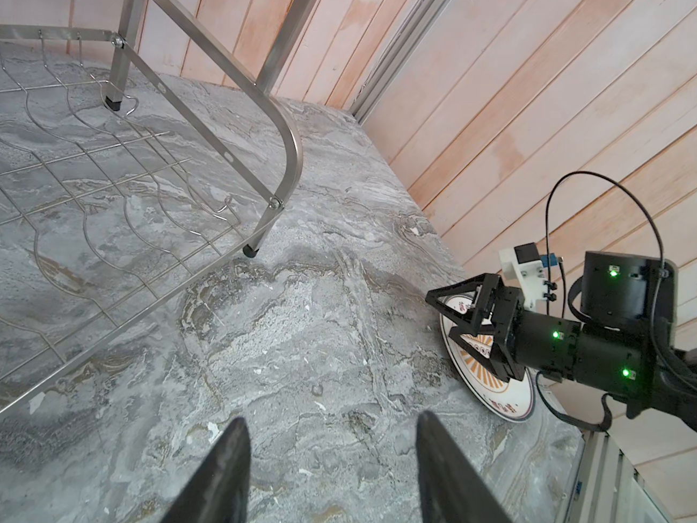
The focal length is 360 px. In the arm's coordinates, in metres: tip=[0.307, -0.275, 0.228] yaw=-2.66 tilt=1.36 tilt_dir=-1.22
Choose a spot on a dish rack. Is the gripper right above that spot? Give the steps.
Dish rack: pixel (5, 175)
Going straight down, the gripper lands: below the picture
Error right in the picture ≈ -0.199 m
Error up in the picture ≈ 0.215 m
Picture right, in the arm's axes = (cos(yaw), sin(yaw)) = (cos(-2.66), sin(-2.66)) = (-0.886, -0.463)
Picture up, in the arm's axes = (-sin(yaw), cos(yaw)) = (0.463, -0.886)
Move = error right × picture right + error up × picture up = -0.199 × (-0.886, -0.463) + 0.215 × (0.463, -0.886) = (0.276, -0.098) m
New position = tip + move = (0.307, -0.275) + (0.276, -0.098) = (0.583, -0.373) m
Length of the move = √(0.276² + (-0.098)²) = 0.293 m
Lined up (within 0.02 m)? 0.293 ≥ 0.02, so no
